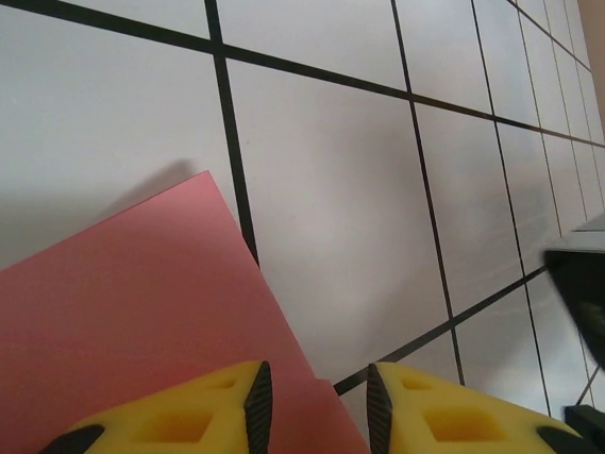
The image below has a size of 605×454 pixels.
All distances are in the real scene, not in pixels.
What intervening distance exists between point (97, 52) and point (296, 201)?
6.2 centimetres

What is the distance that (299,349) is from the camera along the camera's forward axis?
11.6cm

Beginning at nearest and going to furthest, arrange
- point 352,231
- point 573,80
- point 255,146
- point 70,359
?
point 70,359 → point 255,146 → point 352,231 → point 573,80

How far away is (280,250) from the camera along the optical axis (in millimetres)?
118

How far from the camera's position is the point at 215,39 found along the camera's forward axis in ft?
0.369

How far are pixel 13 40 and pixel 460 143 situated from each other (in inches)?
7.51

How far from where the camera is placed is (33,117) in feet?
0.262

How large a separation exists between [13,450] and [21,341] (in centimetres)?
1.7

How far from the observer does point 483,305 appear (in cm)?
20.4

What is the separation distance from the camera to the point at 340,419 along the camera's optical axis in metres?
0.123

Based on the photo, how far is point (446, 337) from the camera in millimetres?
174

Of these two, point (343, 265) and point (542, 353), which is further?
point (542, 353)

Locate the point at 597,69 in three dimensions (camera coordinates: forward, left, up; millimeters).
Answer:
(578, -416, 222)

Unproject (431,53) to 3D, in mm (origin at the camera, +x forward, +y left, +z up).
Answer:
(204, -63, 85)

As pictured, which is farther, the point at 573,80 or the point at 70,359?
the point at 573,80

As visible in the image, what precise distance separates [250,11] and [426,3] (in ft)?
0.416

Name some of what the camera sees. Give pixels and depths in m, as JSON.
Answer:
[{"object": "flat pink paper", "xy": [123, 310], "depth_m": 0.086}]

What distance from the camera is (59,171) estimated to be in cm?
8.1
